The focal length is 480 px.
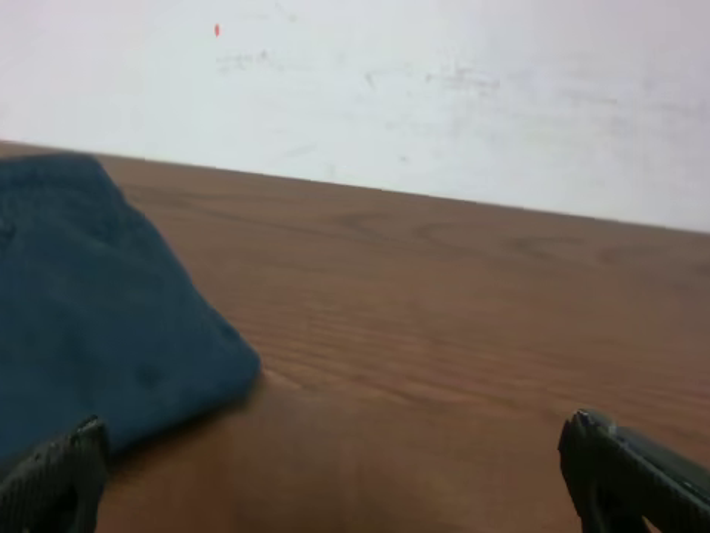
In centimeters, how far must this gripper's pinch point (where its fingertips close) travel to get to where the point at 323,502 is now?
18.8

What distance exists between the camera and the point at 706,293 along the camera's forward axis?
48.8cm

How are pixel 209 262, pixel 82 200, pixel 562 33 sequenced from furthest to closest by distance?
pixel 562 33 > pixel 209 262 > pixel 82 200

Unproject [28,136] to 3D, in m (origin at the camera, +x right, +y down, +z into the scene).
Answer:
(-0.435, -0.172, 0.618)

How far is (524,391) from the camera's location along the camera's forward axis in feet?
1.136

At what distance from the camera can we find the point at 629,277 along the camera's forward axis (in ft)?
1.639

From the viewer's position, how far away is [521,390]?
34.7 cm

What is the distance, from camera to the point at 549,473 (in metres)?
0.291

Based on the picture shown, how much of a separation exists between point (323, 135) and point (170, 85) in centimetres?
19.4

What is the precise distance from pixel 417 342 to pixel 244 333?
134 millimetres

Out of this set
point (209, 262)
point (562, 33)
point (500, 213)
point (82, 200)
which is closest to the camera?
point (82, 200)

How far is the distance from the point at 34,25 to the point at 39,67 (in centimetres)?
4.7

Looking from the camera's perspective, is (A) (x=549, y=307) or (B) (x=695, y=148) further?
(B) (x=695, y=148)

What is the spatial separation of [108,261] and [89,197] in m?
0.088

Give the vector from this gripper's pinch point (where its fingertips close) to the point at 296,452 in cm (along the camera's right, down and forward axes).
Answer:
(-3.0, 7.6, 18.7)

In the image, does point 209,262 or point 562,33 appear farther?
point 562,33

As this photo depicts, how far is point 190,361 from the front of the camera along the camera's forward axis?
255 millimetres

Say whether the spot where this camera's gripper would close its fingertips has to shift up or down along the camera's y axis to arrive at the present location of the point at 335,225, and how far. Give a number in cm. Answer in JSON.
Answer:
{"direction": "up", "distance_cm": 7.8}

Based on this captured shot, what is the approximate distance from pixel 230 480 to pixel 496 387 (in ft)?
0.633

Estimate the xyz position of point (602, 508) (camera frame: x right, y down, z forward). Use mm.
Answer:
(43, 42, 84)

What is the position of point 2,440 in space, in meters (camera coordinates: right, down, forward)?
(-0.142, 0.070, 0.186)

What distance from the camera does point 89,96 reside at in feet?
1.920

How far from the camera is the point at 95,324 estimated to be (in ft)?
0.791

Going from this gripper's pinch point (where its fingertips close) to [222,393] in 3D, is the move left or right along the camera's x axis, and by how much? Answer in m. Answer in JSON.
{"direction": "left", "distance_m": 0.069}

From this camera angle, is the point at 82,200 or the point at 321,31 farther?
the point at 321,31

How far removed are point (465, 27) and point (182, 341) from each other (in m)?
0.448

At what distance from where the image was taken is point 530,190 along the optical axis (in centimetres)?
60.3
